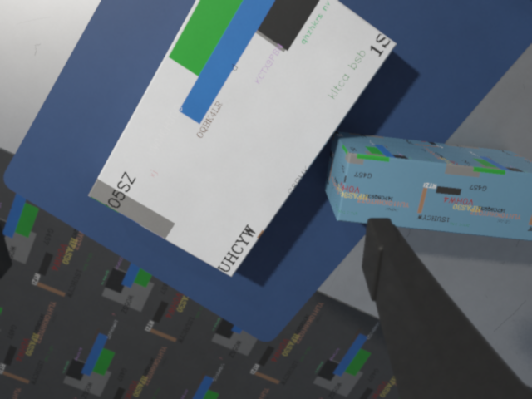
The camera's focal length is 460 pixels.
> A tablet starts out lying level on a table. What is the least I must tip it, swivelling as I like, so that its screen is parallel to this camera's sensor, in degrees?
20
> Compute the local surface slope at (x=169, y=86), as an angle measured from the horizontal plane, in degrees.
0
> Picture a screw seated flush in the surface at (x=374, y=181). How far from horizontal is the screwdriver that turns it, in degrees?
90
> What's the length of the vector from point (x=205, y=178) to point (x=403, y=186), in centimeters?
11
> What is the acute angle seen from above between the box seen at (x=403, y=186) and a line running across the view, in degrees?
7
